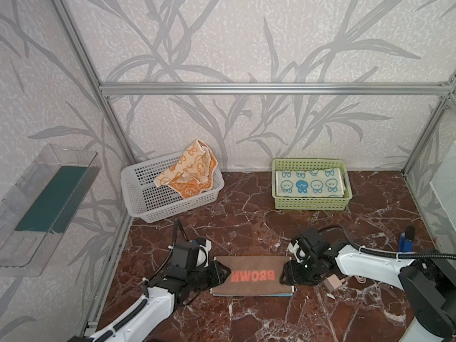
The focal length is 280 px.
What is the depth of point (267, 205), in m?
1.13
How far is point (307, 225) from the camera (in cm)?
107.1
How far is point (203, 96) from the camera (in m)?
1.02
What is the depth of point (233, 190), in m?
1.18
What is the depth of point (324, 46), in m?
0.89
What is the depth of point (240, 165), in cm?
127.7
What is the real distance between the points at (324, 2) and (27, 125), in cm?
85.1
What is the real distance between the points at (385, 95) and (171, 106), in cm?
78.3
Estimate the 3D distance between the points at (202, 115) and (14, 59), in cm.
54.9
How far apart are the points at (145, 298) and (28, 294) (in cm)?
38.9
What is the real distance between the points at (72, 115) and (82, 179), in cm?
29.4
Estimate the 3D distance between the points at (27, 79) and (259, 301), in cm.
86.5
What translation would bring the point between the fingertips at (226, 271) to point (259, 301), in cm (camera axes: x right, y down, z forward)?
10.1, 9.7, 0.7
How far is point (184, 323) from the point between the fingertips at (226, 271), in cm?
19.4
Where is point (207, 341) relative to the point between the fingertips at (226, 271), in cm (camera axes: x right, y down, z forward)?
-4.8, 18.3, -6.4
